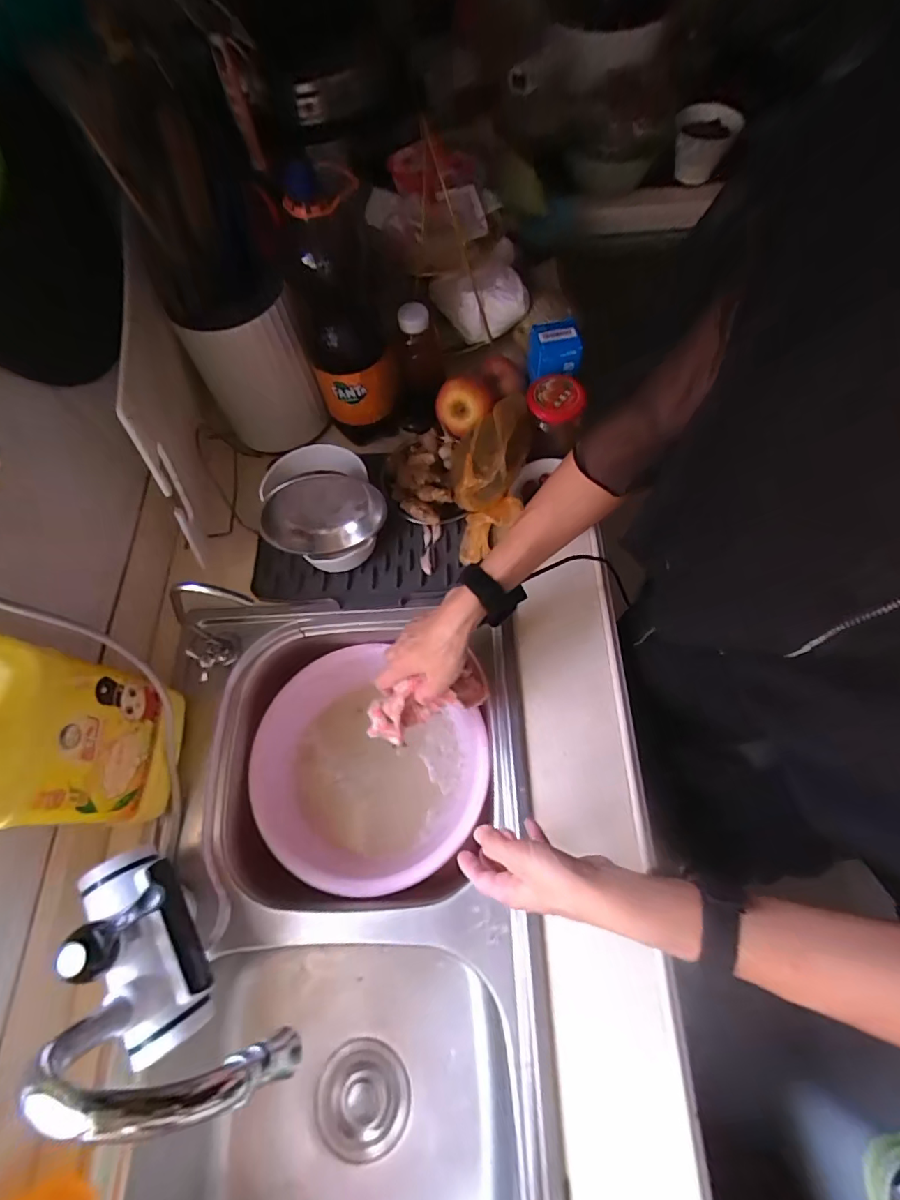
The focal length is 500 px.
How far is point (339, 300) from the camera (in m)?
0.578
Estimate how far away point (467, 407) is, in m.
0.639
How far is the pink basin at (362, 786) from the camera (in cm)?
67.6
